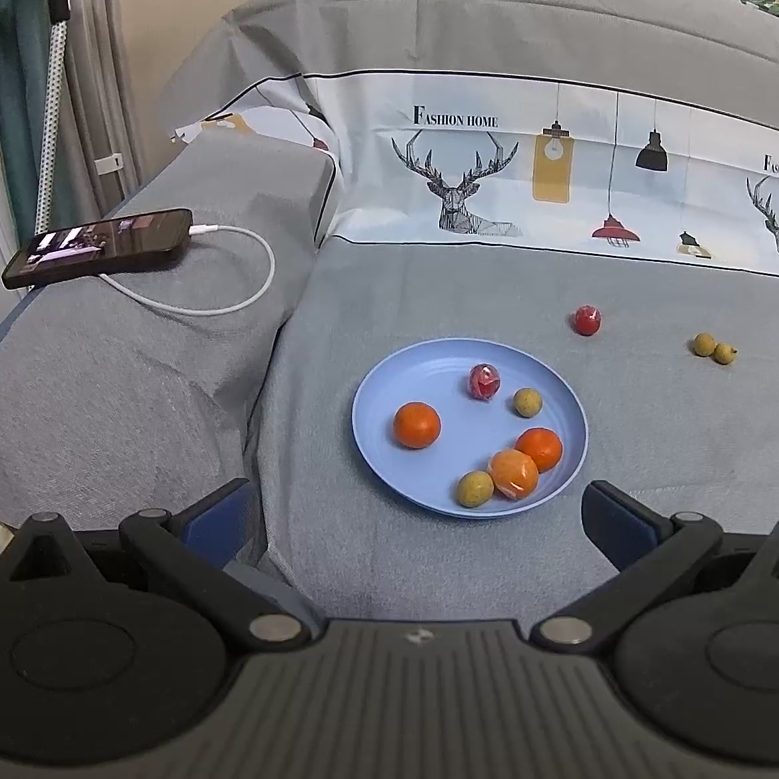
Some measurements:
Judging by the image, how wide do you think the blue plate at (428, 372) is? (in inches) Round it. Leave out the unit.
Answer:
8
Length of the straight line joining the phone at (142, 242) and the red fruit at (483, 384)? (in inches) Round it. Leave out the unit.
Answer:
12
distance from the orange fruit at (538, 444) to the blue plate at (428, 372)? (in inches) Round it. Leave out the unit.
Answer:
5
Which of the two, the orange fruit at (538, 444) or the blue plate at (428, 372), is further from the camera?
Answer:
blue plate
